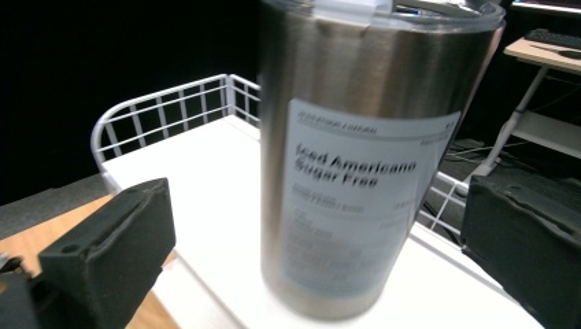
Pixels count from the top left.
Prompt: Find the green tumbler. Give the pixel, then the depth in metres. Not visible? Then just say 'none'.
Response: none

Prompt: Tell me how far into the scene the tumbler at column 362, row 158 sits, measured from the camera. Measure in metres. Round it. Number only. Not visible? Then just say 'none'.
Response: 0.11

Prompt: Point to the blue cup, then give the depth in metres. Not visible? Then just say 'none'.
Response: none

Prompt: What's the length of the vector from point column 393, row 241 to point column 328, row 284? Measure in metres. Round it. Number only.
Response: 0.04

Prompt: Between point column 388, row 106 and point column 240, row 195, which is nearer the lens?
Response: point column 388, row 106

